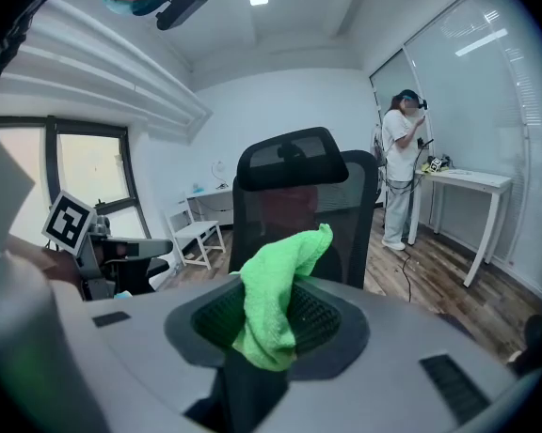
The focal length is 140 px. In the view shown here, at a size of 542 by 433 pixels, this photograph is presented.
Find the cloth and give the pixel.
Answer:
[273,297]

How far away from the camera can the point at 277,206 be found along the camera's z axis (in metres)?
0.469

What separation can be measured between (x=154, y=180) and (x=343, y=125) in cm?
276.6

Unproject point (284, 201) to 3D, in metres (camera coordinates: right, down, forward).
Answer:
(0.045, -0.049, 0.460)

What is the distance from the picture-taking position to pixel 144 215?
52.79 inches

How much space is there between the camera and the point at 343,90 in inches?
65.17

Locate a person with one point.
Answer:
[402, 167]

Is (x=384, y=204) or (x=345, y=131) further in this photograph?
(x=384, y=204)

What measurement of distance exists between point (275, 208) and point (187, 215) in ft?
6.147

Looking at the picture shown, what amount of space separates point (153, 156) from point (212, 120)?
3.632 ft

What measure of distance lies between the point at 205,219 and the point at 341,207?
2.157m

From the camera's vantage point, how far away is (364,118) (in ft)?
5.829

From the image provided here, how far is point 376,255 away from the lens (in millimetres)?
1191

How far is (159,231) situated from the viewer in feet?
4.585

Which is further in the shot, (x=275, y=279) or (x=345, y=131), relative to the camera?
(x=345, y=131)

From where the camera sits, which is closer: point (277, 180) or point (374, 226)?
point (277, 180)

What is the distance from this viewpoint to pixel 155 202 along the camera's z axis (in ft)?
4.328

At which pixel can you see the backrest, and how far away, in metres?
[296, 194], 0.443 metres

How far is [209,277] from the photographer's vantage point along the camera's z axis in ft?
4.314

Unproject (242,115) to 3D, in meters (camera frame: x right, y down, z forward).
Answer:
(-0.441, -1.547, 1.848)
